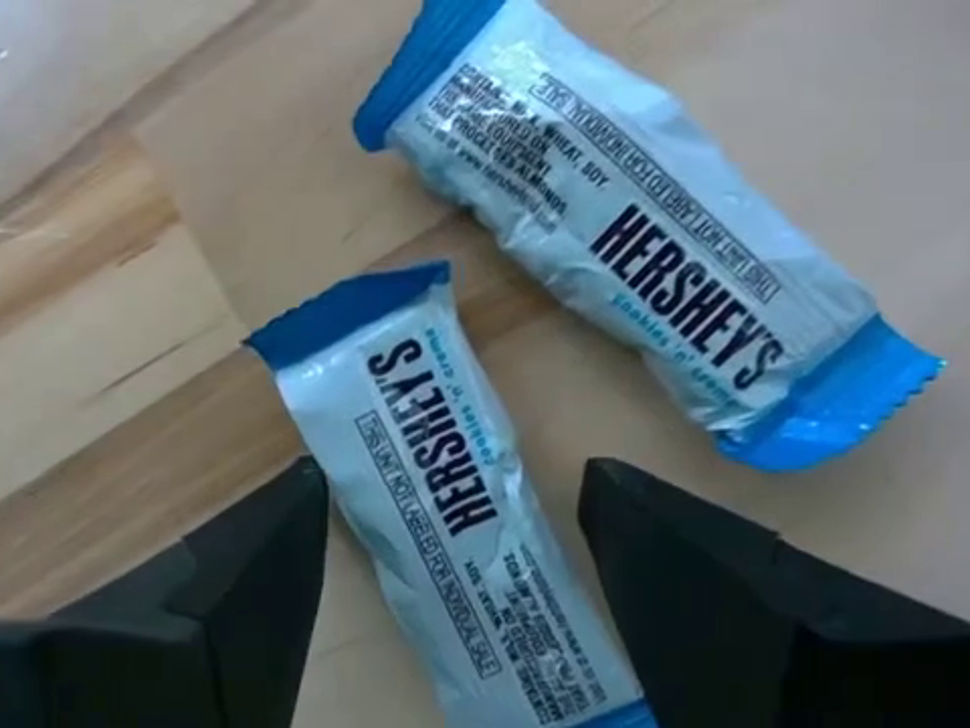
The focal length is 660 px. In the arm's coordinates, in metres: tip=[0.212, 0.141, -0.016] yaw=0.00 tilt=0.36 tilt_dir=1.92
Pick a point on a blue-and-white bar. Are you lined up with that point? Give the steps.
Blue-and-white bar: at (455, 486)
Spot straight below the gripper: (462, 484)
Error right in the picture: about 0.000 m
Error up in the picture: about 0.002 m
Picture right, in the arm's axes = (cos(yaw), sin(yaw)) = (cos(0.00), sin(0.00)) = (1.000, 0.000)
Picture up, in the arm's axes = (-sin(yaw), cos(yaw)) = (0.000, 1.000)
Move = error right * picture right + error up * picture up = 0.000 * (1.000, 0.000) + 0.002 * (0.000, 1.000) = (0.000, 0.002) m
New position = tip + move = (0.212, 0.141) + (0.000, 0.002) = (0.212, 0.143) m
Distance to move = sqrt(0.000^2 + 0.002^2) = 0.002 m
Lined up (within 0.02 m)? 0.002 < 0.02, so yes
